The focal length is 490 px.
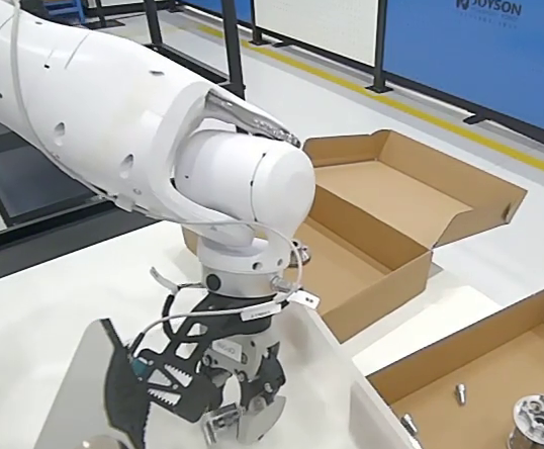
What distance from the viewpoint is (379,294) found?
1.966ft

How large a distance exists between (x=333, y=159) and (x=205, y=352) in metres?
0.518

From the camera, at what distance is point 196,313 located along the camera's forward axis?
41.4cm

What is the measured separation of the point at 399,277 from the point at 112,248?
1.358 ft

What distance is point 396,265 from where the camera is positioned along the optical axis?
2.215 feet

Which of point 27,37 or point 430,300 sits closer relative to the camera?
point 27,37

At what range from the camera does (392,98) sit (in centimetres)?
267.7

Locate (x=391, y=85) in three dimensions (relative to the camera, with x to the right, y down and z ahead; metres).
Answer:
(0.667, -0.779, 2.799)

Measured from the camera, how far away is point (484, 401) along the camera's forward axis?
0.483m

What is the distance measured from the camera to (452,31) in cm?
231.2

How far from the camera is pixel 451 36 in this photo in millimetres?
2331

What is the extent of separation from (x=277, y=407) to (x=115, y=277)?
0.323m

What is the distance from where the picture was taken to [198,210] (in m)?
0.395

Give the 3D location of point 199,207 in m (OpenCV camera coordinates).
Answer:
(-0.055, -0.008, 0.396)

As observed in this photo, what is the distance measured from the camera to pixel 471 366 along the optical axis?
0.525 metres

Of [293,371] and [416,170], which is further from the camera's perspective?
[416,170]

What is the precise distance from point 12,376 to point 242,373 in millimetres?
282

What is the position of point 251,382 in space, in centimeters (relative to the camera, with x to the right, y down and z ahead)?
(-2.2, 15.3, 46.3)

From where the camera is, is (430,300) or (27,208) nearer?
(430,300)

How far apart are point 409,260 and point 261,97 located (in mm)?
2178

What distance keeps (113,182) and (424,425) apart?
368 mm

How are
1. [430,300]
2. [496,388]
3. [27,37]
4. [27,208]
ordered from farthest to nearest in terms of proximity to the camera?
[27,208] > [430,300] > [496,388] > [27,37]

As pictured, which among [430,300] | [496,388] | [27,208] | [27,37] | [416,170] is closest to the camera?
[27,37]
